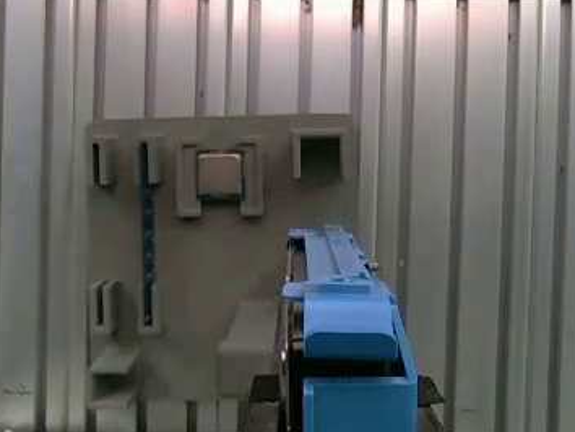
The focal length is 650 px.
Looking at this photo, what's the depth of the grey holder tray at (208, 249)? About 498 mm from the camera.
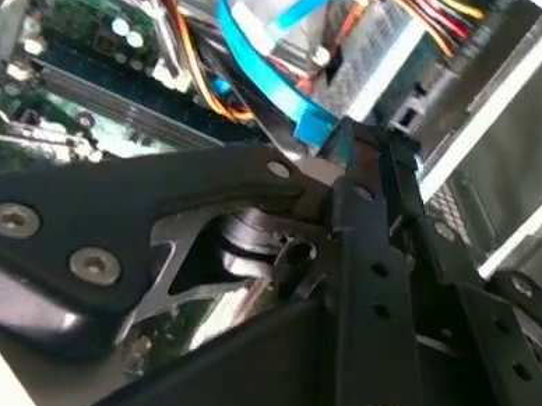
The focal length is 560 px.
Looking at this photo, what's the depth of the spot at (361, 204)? About 112 mm from the camera.
